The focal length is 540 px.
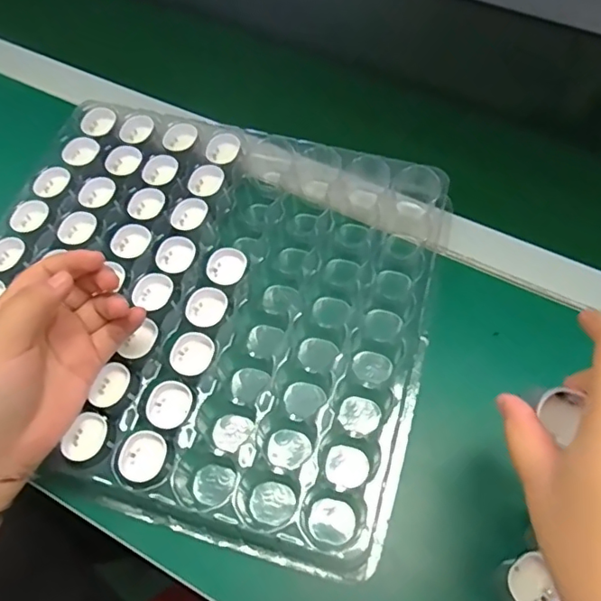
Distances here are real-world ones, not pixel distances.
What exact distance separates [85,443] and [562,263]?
380 mm

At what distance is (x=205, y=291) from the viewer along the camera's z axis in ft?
1.28

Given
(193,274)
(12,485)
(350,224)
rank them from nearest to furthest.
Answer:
(12,485) → (193,274) → (350,224)

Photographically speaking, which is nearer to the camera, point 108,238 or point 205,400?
point 205,400

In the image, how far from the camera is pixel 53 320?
0.34 meters

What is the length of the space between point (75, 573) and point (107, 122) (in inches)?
15.70

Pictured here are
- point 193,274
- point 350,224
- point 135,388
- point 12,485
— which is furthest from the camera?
point 350,224

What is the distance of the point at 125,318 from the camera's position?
0.34 m

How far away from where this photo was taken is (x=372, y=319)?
0.42 m

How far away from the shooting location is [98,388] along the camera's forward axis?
0.36 metres

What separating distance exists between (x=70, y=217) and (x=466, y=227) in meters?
0.32

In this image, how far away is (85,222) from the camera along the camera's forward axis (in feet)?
1.41

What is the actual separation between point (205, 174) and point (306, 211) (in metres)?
0.09

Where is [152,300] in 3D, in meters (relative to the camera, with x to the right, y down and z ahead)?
(-0.110, 0.000, 0.404)

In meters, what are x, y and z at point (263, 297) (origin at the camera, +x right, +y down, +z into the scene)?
(-0.029, -0.002, 0.425)

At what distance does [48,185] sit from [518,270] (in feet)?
1.27

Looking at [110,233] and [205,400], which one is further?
[110,233]

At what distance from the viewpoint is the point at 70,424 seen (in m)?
0.34

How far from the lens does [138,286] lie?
15.50 inches

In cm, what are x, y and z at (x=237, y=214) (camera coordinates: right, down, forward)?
(-5.1, -7.0, 44.0)

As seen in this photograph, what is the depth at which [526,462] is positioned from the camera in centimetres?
24.0

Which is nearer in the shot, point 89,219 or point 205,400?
point 205,400

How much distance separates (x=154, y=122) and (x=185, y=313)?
18.1cm
